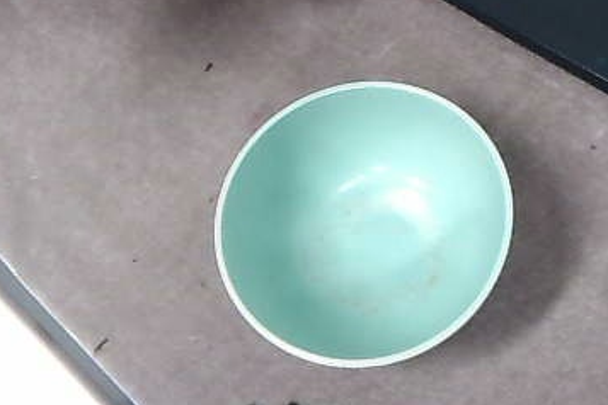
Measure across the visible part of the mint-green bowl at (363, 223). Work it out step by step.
Actual size ≈ 12.0 cm
Edges: (215, 224), (511, 224)
Size in the image = 511 - 215 = 296 px
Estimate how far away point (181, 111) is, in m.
0.416
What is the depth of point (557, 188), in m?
0.343
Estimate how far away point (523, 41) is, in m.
0.366
